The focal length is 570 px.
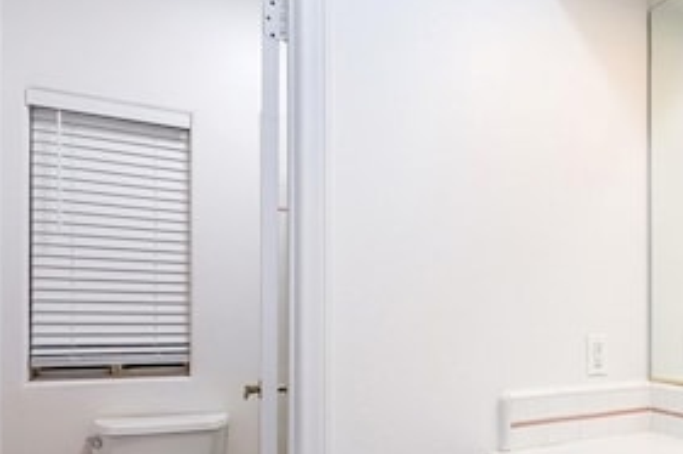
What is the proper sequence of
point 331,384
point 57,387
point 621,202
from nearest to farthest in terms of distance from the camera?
point 331,384, point 621,202, point 57,387

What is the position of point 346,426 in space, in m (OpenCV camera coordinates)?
(0.02, 0.44, 1.22)

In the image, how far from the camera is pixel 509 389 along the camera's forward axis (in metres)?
1.33

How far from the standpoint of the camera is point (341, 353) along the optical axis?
1.25m

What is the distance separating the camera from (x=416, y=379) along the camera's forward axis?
128 cm

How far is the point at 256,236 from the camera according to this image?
111 inches

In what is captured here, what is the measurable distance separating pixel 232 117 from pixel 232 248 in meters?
0.59

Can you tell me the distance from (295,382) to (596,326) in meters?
0.82

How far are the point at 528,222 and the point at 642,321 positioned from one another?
1.59 feet

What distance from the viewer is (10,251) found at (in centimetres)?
263

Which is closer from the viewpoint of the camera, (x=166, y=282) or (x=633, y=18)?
(x=633, y=18)

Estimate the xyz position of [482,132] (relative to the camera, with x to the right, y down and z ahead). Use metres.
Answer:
(0.36, -0.23, 1.41)

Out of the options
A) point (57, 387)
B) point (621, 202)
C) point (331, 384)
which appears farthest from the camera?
point (57, 387)

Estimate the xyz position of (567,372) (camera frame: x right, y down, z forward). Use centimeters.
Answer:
(61, 39, 139)

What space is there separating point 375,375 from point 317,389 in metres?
0.13

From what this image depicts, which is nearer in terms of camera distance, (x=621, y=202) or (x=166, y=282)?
(x=621, y=202)

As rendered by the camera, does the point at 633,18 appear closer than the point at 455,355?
No

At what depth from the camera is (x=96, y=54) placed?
2794 mm

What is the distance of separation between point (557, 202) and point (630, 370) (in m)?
0.53

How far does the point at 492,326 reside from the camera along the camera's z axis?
1.34 metres

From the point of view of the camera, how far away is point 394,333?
128 cm

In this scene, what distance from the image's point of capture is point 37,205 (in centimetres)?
271

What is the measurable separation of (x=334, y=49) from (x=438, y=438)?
2.93ft
